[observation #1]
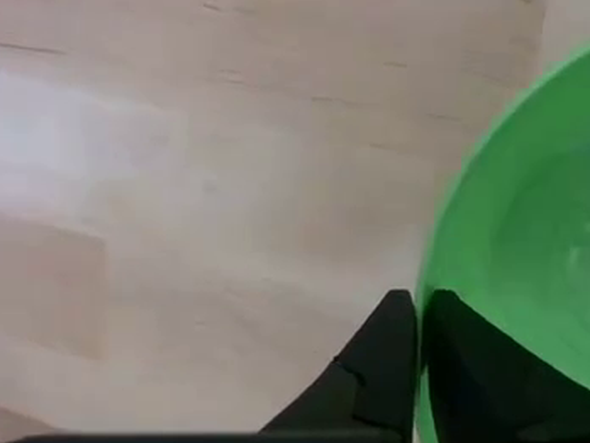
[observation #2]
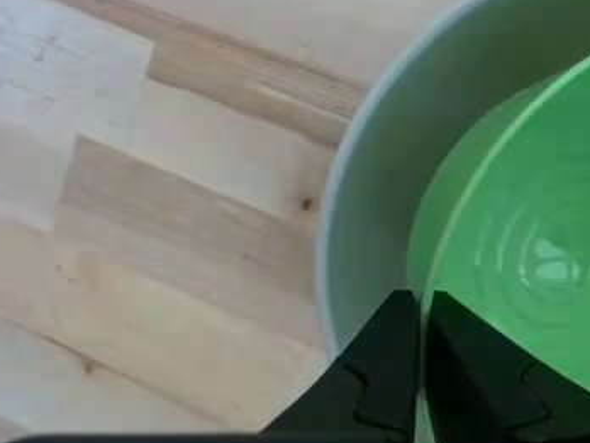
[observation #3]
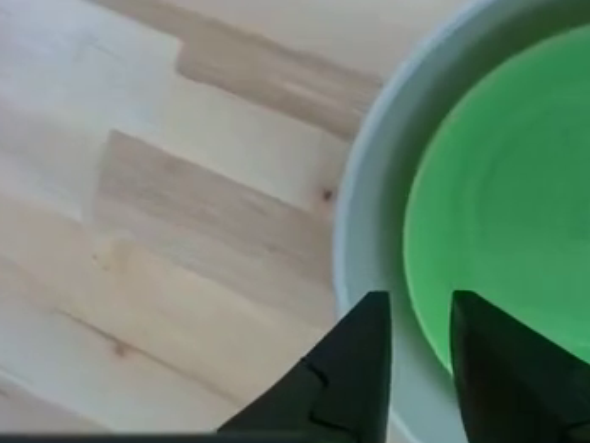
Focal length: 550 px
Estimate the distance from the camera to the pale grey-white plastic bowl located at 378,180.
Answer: 159 mm
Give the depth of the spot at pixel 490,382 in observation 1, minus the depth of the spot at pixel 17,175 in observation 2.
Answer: -168 mm
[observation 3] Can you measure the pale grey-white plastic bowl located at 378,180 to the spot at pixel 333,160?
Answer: 51 mm
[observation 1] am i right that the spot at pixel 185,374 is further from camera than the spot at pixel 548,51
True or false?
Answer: true
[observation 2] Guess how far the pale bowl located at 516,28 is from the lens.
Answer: 152 mm
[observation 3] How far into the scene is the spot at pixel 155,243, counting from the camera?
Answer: 238 mm
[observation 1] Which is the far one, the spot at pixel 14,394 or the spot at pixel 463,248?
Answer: the spot at pixel 14,394
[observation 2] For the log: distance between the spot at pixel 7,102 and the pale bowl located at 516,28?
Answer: 189 mm
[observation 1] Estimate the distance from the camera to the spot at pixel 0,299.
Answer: 199 mm
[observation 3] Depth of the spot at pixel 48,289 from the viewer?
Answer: 259 mm
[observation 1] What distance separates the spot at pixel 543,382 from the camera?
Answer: 65 mm
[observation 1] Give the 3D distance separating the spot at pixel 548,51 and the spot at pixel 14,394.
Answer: 207 mm
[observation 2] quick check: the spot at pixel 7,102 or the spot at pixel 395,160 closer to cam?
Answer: the spot at pixel 395,160
